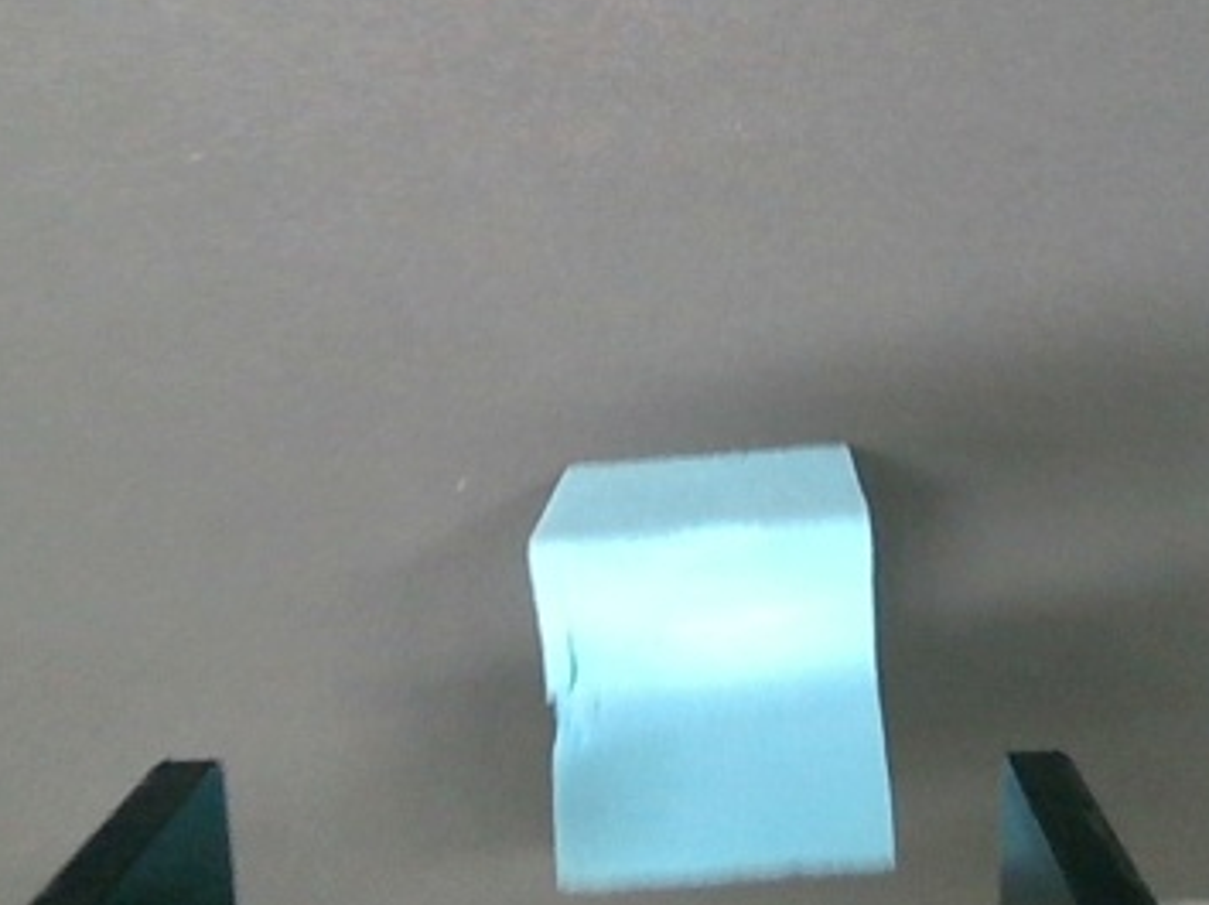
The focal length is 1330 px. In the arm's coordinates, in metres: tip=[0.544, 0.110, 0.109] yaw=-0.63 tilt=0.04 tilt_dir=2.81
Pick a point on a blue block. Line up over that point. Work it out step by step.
Blue block: at (705, 585)
Where the gripper would land: (649, 706)
Error right in the image ~ 0.009 m
Error up in the image ~ 0.019 m
Image right, in the arm's axes = (cos(yaw), sin(yaw)) = (cos(-0.63), sin(-0.63)) = (0.808, -0.589)
Image up, in the arm's axes = (-sin(yaw), cos(yaw)) = (0.589, 0.808)
Move = error right * image right + error up * image up = 0.009 * (0.808, -0.589) + 0.019 * (0.589, 0.808) = (0.018, 0.010) m
New position = tip + move = (0.544, 0.110) + (0.018, 0.010) = (0.562, 0.120) m
Distance to move = sqrt(0.018**2 + 0.010**2) = 0.021 m
Lined up before the move (within 0.02 m)? 0.021 >= 0.02, so no
